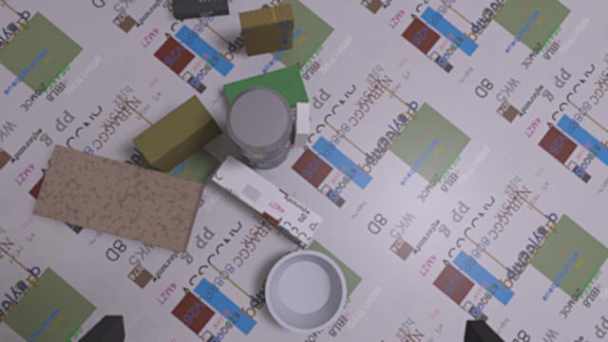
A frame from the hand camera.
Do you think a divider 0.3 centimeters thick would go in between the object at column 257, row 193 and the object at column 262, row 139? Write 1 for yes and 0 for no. 1
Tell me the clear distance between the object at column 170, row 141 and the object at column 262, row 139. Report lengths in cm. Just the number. 2.1
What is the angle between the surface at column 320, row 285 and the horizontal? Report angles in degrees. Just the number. 0
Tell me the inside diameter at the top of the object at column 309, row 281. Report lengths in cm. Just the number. 7.2
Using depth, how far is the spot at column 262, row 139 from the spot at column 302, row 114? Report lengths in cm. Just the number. 7.5
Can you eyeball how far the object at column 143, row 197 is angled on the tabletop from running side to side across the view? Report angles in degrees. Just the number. 15
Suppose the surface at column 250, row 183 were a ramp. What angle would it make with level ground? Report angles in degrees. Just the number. 0
